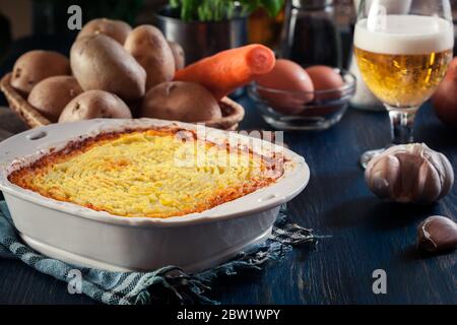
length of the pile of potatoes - 17 centimetres
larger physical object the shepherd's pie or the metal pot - The shepherd's pie
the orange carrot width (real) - 3 centimetres
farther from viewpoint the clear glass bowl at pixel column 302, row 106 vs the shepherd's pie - The clear glass bowl
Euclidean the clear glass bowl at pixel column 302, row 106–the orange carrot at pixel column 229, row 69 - 9 centimetres
